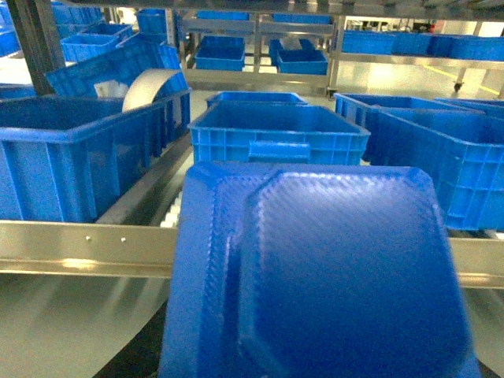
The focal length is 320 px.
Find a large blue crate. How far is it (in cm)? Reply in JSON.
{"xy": [329, 139], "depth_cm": 53.8}
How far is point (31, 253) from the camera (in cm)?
51.8
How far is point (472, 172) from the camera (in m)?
0.536
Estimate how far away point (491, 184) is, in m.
0.540
